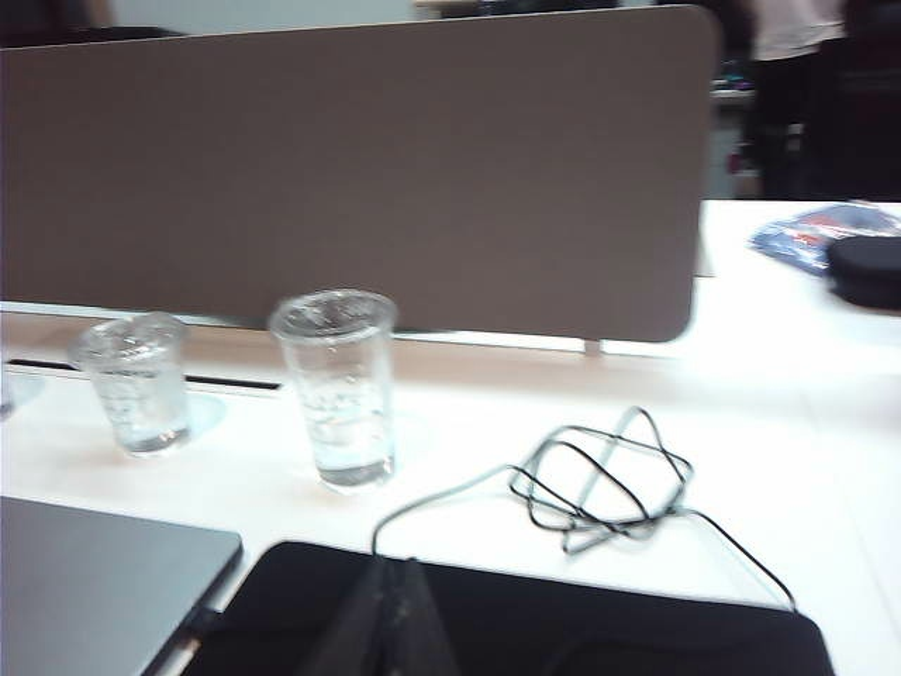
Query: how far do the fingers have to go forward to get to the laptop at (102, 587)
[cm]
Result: 20.2 cm
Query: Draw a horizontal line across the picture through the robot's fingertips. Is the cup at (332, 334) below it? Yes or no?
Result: No
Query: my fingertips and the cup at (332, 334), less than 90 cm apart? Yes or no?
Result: Yes
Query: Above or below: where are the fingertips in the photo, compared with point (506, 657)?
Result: Above
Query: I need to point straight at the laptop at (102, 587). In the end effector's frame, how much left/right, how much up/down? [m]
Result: 0.226 m to the left and 0.275 m down
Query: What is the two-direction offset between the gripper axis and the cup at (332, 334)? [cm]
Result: 8.8 cm to the left and 15.8 cm down
